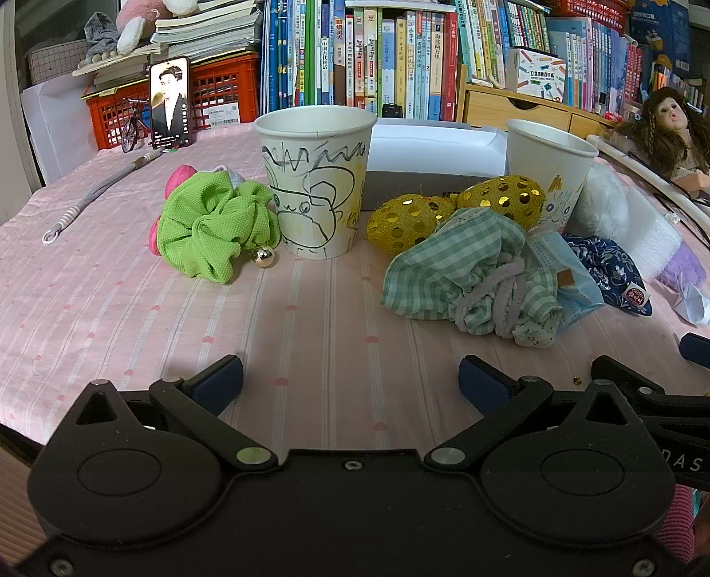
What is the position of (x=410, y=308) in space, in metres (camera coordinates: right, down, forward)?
(0.028, 0.014, 0.160)

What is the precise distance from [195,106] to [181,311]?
49.7 centimetres

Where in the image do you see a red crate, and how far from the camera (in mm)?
(213, 98), 494 mm

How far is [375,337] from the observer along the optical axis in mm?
169

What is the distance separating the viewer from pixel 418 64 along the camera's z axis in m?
0.522

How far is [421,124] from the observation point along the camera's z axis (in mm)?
434

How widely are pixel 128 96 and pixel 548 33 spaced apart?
0.873 meters

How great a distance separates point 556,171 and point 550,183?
0.034 feet

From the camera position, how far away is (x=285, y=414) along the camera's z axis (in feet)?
0.439

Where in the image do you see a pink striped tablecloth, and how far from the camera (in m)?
(111,311), 0.175 m

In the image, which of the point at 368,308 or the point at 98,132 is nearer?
the point at 368,308

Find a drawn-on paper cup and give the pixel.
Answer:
(317, 182)

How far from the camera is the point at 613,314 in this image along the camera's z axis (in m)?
0.179

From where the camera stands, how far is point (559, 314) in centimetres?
14.8

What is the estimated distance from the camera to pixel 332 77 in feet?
1.734

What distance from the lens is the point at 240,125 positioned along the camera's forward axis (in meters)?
0.509

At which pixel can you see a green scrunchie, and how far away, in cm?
(213, 235), 18.2 cm

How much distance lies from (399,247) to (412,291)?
0.034m

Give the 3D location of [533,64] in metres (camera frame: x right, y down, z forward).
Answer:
(0.352, -0.419, 0.475)

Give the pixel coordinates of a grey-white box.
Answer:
(433, 151)

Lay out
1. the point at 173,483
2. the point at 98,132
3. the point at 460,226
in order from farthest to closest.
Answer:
1. the point at 98,132
2. the point at 460,226
3. the point at 173,483

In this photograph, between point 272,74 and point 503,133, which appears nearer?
point 503,133
